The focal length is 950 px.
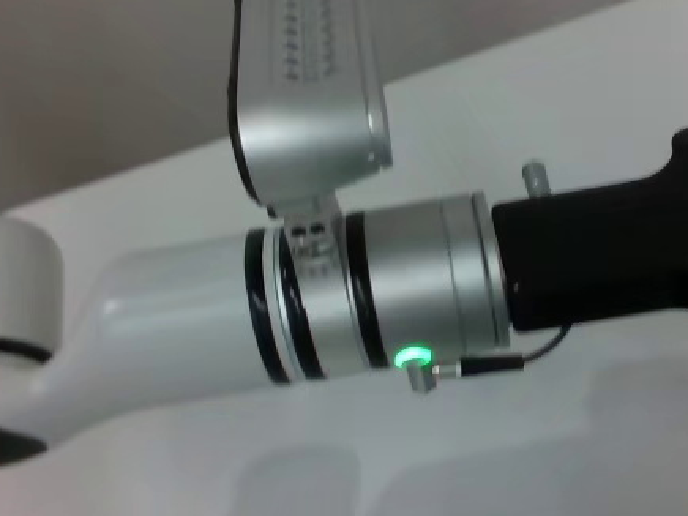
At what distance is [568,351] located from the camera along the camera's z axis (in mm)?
484

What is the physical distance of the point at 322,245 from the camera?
0.278 metres

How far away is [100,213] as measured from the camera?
668 millimetres

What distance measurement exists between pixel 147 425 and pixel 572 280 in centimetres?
31.1

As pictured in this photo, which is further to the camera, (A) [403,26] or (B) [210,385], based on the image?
(A) [403,26]

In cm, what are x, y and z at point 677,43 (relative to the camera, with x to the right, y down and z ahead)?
(22.8, -14.7, 64.2)

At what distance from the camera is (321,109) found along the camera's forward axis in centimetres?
24.2

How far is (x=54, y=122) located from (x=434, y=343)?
0.919 m

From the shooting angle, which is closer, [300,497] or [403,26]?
[300,497]

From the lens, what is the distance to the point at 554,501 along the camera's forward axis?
0.427 metres

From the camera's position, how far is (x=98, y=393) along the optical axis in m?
0.288

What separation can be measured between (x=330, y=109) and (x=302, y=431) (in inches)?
11.08

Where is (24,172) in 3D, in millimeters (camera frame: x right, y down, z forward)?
(-369, -99, 1151)

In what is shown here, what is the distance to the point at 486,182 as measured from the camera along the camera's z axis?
0.593 meters

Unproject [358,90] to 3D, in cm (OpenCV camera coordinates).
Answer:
(0.4, -4.3, 24.4)

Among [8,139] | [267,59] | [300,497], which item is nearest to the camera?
[267,59]

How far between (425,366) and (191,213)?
36.8 centimetres

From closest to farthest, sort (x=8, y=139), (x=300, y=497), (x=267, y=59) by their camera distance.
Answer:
1. (x=267, y=59)
2. (x=300, y=497)
3. (x=8, y=139)

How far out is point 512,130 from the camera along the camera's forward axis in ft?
2.043

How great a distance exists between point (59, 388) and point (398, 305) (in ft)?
0.330

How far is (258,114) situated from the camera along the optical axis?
0.244 metres

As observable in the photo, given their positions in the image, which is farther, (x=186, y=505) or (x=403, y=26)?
(x=403, y=26)
